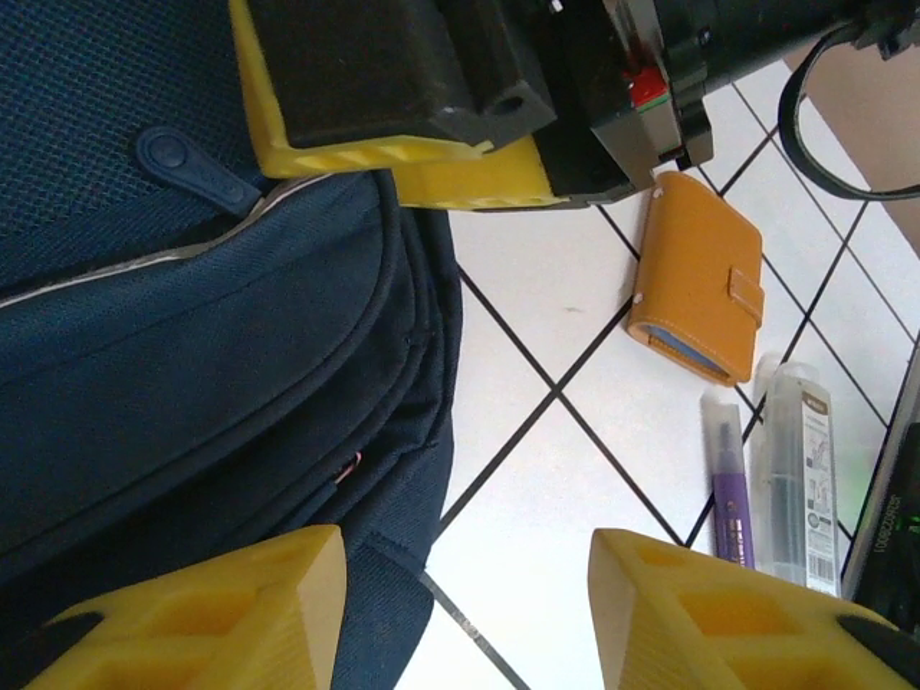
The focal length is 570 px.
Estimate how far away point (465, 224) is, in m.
0.258
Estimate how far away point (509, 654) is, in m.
0.213
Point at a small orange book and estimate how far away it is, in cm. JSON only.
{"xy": [697, 281], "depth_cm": 29.6}
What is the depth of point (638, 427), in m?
0.275
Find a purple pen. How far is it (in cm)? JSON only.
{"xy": [733, 495], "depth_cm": 28.0}
